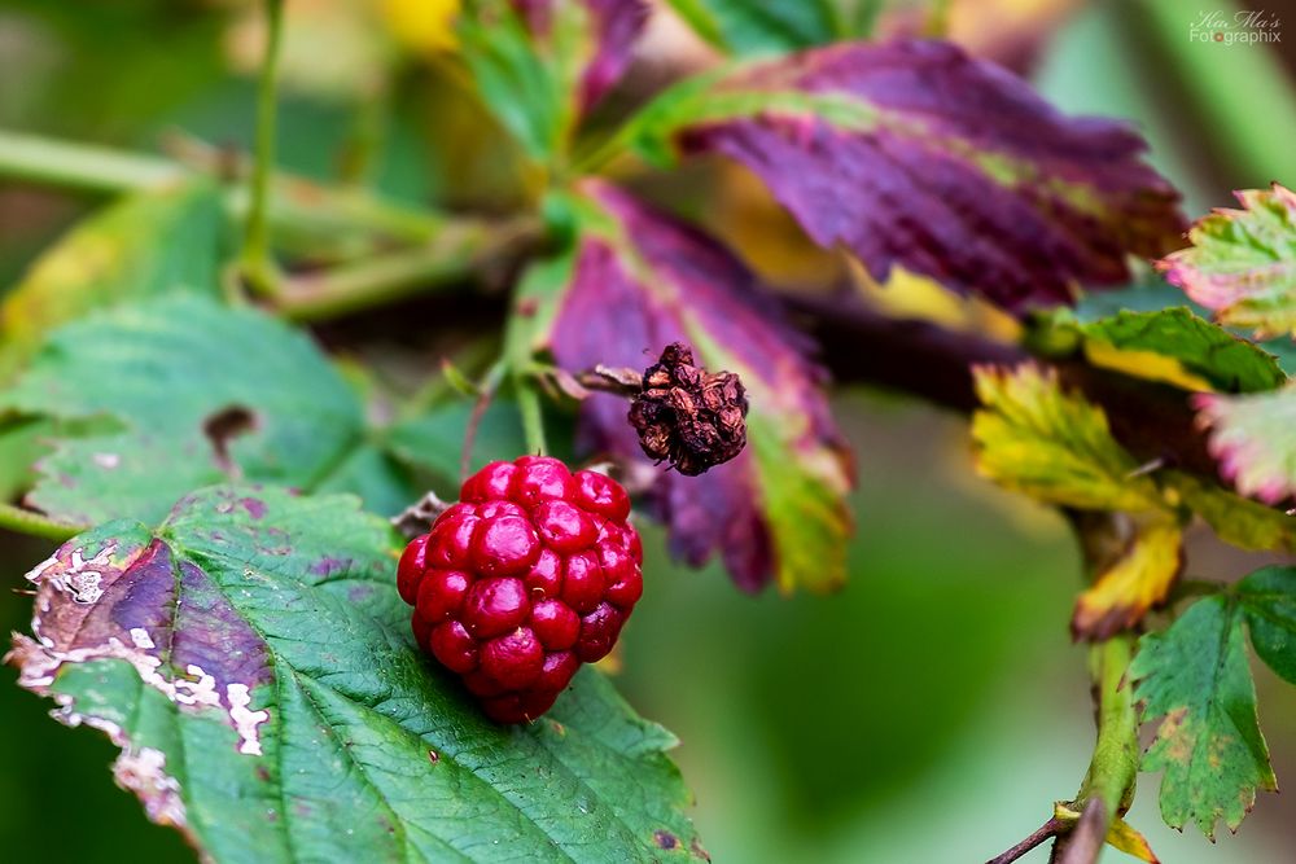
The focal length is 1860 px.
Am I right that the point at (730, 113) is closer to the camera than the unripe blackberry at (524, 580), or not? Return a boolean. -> False
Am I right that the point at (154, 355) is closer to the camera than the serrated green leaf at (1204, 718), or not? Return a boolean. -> False
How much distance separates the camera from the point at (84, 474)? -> 13.6 cm
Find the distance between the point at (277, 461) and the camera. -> 14.7 cm
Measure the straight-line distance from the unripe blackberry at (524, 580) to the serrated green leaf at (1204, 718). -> 4.5 cm
